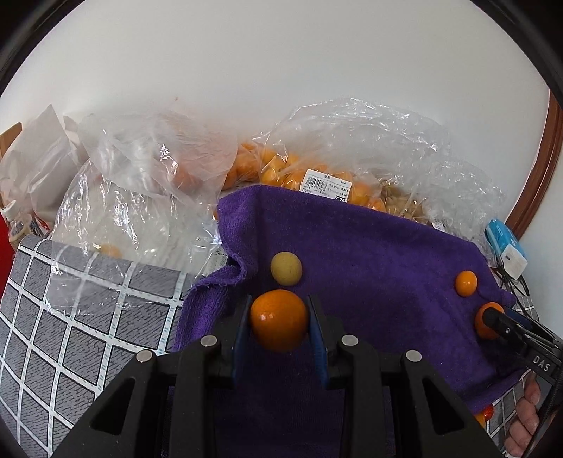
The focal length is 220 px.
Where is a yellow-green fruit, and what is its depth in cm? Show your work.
Position in the image: (286, 268)
Opposite edges: (282, 252), (290, 286)
Apparent size = √((290 − 282)² + (286 − 252)²) = 35 px
True size ≈ 2.6 cm
Distance from the camera = focal length × true size ÷ apparent size = 220 × 2.6 ÷ 35 = 16.3 cm
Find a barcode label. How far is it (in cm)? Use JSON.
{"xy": [325, 185], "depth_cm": 24.5}
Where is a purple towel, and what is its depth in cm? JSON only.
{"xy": [369, 246], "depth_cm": 21.1}
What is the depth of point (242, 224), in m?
0.156
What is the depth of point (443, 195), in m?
0.266
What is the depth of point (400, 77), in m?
0.223
